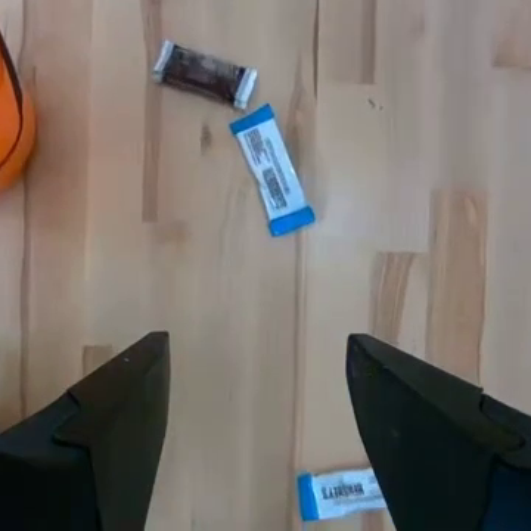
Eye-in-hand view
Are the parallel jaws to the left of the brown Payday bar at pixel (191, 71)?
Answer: No
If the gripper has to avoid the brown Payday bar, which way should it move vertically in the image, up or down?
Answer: down
